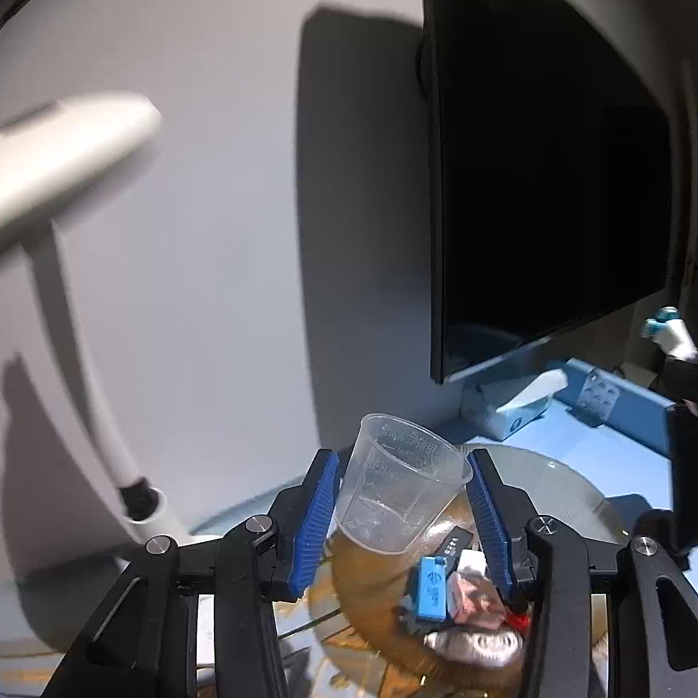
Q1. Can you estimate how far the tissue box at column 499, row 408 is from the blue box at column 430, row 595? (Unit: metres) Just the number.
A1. 0.282

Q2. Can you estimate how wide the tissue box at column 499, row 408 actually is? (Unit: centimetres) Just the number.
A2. 7.1

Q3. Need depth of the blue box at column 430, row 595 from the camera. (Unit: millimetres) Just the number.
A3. 230

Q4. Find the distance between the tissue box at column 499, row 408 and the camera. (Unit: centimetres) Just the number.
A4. 45.8

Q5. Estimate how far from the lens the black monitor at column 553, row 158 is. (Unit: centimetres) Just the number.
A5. 35.7

